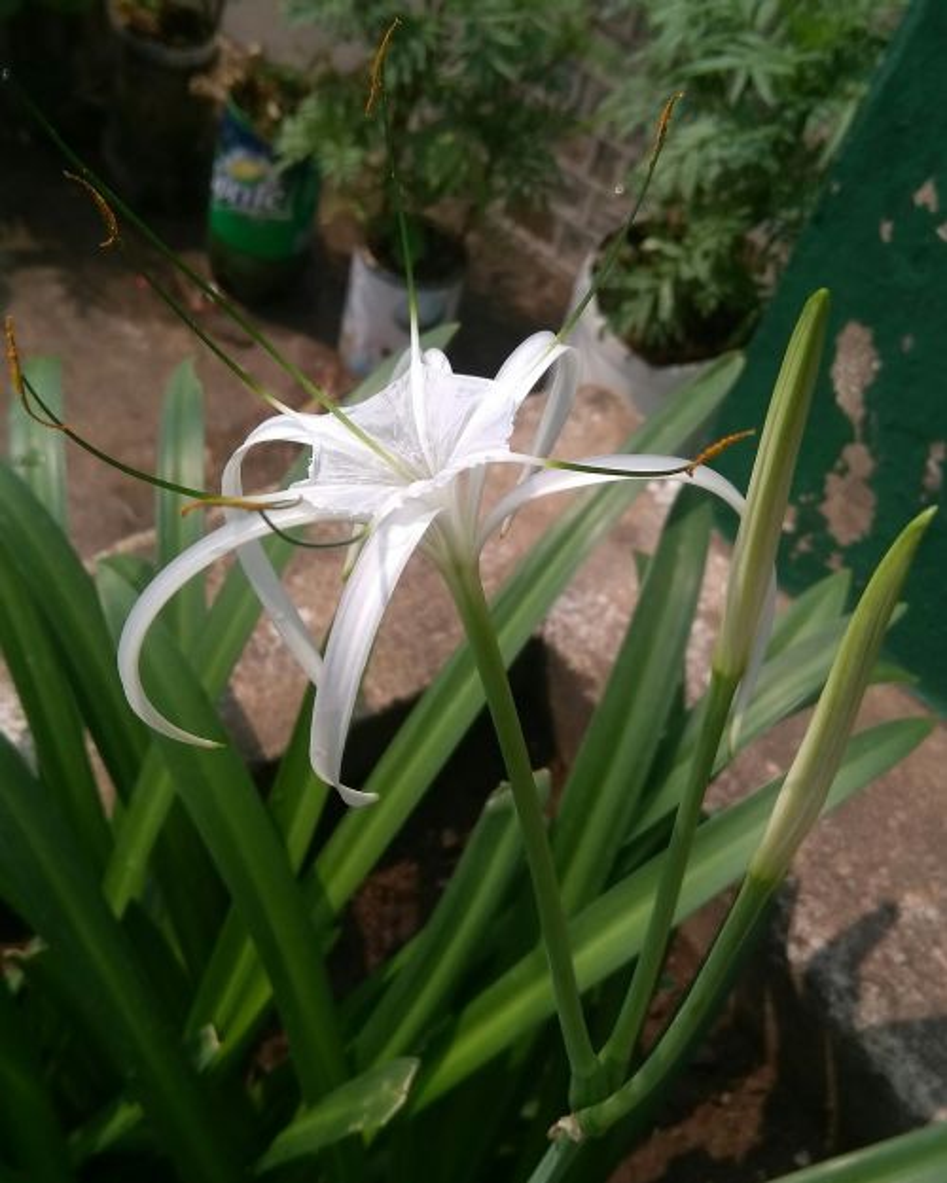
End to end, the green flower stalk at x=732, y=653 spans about 7.8 inches.
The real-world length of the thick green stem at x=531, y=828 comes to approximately 5.4 inches.
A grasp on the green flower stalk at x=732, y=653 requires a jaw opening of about 0.4 inches.
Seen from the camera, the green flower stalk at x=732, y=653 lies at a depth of 19.4 inches.
